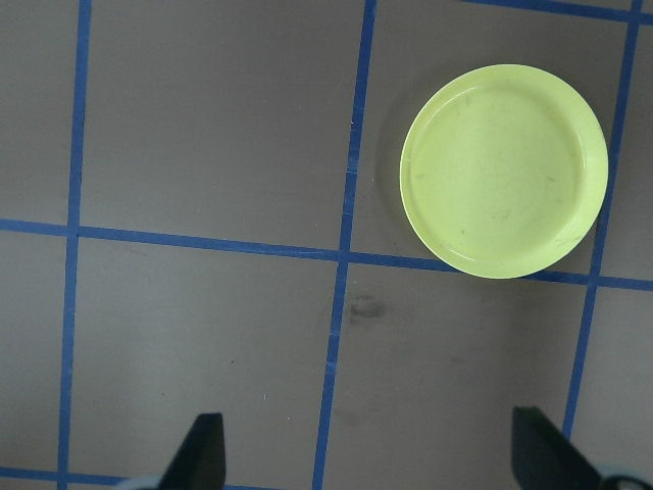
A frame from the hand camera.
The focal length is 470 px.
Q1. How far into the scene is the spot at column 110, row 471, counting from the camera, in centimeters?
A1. Estimated at 45.2 cm.

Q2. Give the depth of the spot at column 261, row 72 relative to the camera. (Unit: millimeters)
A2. Looks like 412 mm.

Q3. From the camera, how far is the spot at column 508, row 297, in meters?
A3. The depth is 0.445 m.

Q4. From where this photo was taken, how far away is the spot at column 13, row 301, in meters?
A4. Around 0.428 m.

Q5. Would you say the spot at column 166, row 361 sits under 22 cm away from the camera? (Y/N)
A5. N.

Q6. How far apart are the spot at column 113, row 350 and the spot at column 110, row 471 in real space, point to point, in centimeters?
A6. Around 12.1 cm, point to point.

